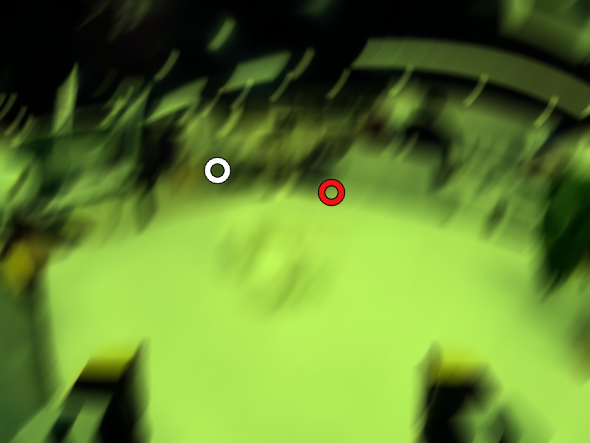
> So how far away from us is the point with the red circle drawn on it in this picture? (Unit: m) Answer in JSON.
{"value_m": 1.24}
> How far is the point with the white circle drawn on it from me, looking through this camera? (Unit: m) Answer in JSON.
{"value_m": 5.44}
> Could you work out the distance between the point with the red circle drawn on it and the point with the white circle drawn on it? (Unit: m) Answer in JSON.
{"value_m": 4.75}
